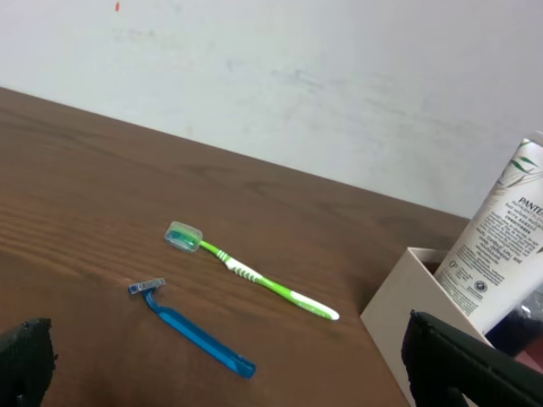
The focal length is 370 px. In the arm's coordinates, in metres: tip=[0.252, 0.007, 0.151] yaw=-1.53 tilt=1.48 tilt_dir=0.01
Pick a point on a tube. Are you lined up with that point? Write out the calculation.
Tube: pixel (511, 236)
Where the gripper would land if lowered straight down: below the image
Offset right in the image ≈ 0.207 m
Offset up in the image ≈ 0.134 m
Image right, in the arm's axes = (cos(yaw), sin(yaw)) = (cos(-1.53), sin(-1.53)) = (0.041, -0.999)
Image up, in the arm's axes = (-sin(yaw), cos(yaw)) = (0.999, 0.041)
Move = offset right × image right + offset up × image up = 0.207 × (0.041, -0.999) + 0.134 × (0.999, 0.041) = (0.142, -0.201) m
New position = tip + move = (0.252, 0.007) + (0.142, -0.201) = (0.394, -0.194) m
Length of the move = √(0.142² + (-0.201)²) = 0.246 m
Lined up (within 0.02 m)? 0.246 ≥ 0.02, so no
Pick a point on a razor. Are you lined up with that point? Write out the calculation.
Razor: pixel (195, 332)
Where the gripper would land if lowered straight down: below the image
Offset right in the image ≈ 0.026 m
Offset up in the image ≈ 0.130 m
Image right, in the arm's axes = (cos(yaw), sin(yaw)) = (cos(-1.53), sin(-1.53)) = (0.041, -0.999)
Image up, in the arm's axes = (-sin(yaw), cos(yaw)) = (0.999, 0.041)
Move = offset right × image right + offset up × image up = 0.026 × (0.041, -0.999) + 0.130 × (0.999, 0.041) = (0.131, -0.021) m
New position = tip + move = (0.252, 0.007) + (0.131, -0.021) = (0.383, -0.014) m
Length of the move = √(0.131² + (-0.021)²) = 0.133 m
Lined up (within 0.02 m)? 0.133 ≥ 0.02, so no
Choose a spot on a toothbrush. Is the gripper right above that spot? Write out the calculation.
Toothbrush: pixel (246, 271)
Where the gripper would land if lowered straight down: below the image
Offset right in the image ≈ 0.073 m
Offset up in the image ≈ 0.212 m
Image right, in the arm's axes = (cos(yaw), sin(yaw)) = (cos(-1.53), sin(-1.53)) = (0.041, -0.999)
Image up, in the arm's axes = (-sin(yaw), cos(yaw)) = (0.999, 0.041)
Move = offset right × image right + offset up × image up = 0.073 × (0.041, -0.999) + 0.212 × (0.999, 0.041) = (0.215, -0.064) m
New position = tip + move = (0.252, 0.007) + (0.215, -0.064) = (0.467, -0.057) m
Length of the move = √(0.215² + (-0.064)²) = 0.224 m
Lined up (within 0.02 m)? 0.224 ≥ 0.02, so no
